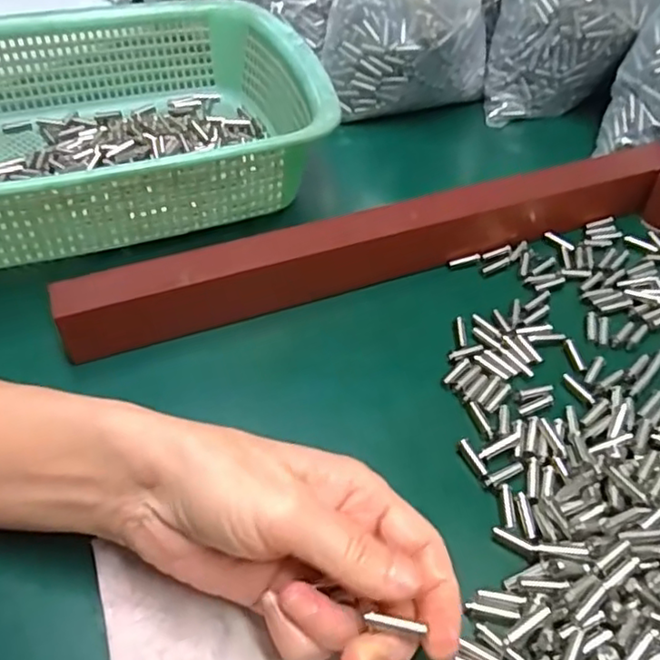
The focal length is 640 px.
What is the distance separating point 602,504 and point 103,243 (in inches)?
12.00

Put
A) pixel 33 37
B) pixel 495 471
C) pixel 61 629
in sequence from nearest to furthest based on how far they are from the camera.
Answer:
1. pixel 61 629
2. pixel 495 471
3. pixel 33 37

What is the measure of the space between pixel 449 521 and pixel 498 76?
1.260ft

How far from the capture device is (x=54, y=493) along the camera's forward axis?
0.245 meters

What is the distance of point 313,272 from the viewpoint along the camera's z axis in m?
0.362

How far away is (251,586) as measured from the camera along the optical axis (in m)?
0.241

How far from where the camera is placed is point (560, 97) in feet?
1.683

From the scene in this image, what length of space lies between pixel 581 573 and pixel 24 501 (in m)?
0.220

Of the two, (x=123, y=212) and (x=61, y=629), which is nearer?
(x=61, y=629)

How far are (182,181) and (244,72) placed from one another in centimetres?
19.5

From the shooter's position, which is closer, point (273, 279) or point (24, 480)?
point (24, 480)

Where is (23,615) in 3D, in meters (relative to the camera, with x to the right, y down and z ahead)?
(-0.120, 0.111, 0.260)

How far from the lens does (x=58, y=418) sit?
250 millimetres

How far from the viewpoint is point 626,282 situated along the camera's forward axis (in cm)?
38.1

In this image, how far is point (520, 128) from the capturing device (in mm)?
525

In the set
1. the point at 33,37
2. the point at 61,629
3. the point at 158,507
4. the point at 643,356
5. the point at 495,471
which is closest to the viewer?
the point at 158,507

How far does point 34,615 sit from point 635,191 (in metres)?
0.408

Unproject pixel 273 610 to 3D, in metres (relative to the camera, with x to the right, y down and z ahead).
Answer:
(-0.019, 0.095, 0.224)

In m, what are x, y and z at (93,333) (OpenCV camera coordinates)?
(-0.123, 0.001, 0.337)

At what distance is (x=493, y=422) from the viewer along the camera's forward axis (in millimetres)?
318

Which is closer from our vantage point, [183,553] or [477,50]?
[183,553]

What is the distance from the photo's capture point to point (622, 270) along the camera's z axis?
39.0cm

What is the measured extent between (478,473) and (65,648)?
0.185 metres
